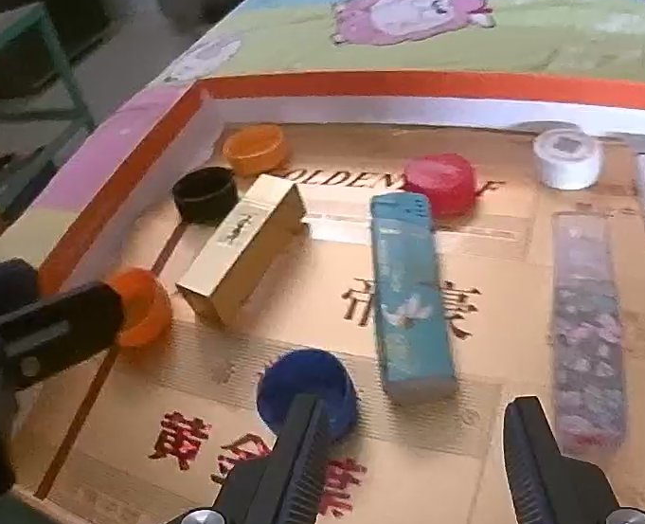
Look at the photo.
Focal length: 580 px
### How far away does the spot at (x=353, y=215) sit from the point where this was shot?
Approx. 9.6 inches.

### Estimate the distance that separates the spot at (x=353, y=215) and the spot at (x=170, y=392).
Approx. 4.0 inches.

### Checking: how far is the spot at (x=203, y=92) from my camera right now?
Approx. 12.4 inches.

### Which is the closer of the two, the spot at (x=109, y=59) or the spot at (x=492, y=128)?
The spot at (x=492, y=128).

